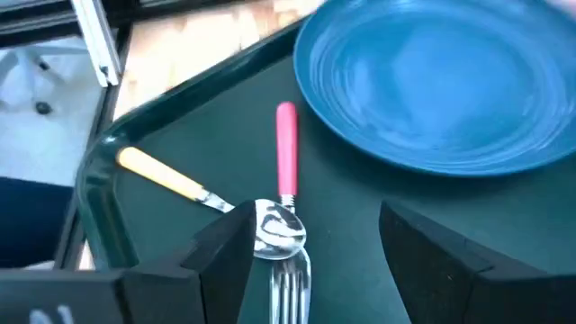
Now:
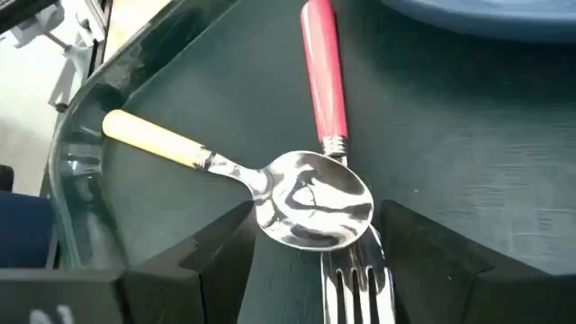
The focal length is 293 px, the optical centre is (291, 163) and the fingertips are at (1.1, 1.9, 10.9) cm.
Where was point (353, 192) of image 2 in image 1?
[296, 228]
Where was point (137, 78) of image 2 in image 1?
[149, 126]
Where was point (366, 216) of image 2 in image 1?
[301, 243]
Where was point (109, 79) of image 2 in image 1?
[131, 123]
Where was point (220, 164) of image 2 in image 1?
[213, 200]
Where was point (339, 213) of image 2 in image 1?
[288, 238]
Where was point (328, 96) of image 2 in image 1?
[289, 167]
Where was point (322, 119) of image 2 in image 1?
[283, 182]
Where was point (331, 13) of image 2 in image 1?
[296, 115]
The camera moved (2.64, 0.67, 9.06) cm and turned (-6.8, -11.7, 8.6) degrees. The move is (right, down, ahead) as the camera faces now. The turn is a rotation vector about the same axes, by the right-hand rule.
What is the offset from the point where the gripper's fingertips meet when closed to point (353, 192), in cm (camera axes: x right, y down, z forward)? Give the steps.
Match in image 1: (296, 228)
Lens distortion: small, but the parallax is too slight for a reliable depth
Depth by eye ≈ 11.0 cm
Right of the camera = (x - centre x) · depth / focal length = (353 - 291) · 11.0 / 293 = 2.3 cm
Down from the camera = (y - centre y) · depth / focal length = (192 - 163) · 11.0 / 293 = 1.1 cm
Offset = (right, down, depth) - fingertips = (2.3, 1.1, 11.0) - (1.1, 1.9, 10.9) = (1.2, -0.8, 0.1) cm
Between the fingers? yes
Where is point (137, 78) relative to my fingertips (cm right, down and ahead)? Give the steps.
Match in image 1: (149, 126)
Lens distortion: small
With the camera's turn undone = (149, 126) rotated by (6.8, 11.7, -8.6) degrees = (209, 110)
Disparity in x = 209 - 137 = 72 px
Pixels from centre = 209 - 291 = -82 px
Depth = (focal length · move right - pixels from centre · move ahead) / disparity = (293 · 2.64 - (-82) · 9.06) / 72 = (773.52 - (-742.92)) / 72 = 1516.44 / 72 = 21.1 cm
Right of the camera = (x - centre x) · depth / focal length = (137 - 291) · 21.1 / 293 = -11.1 cm
Down from the camera = (y - centre y) · depth / focal length = (78 - 163) · 21.1 / 293 = -6.1 cm
Offset = (right, down, depth) - fingertips = (-11.1, -6.1, 21.1) - (1.1, 1.9, 10.9) = (-12.2, -8.0, 10.2) cm
Between the fingers? no
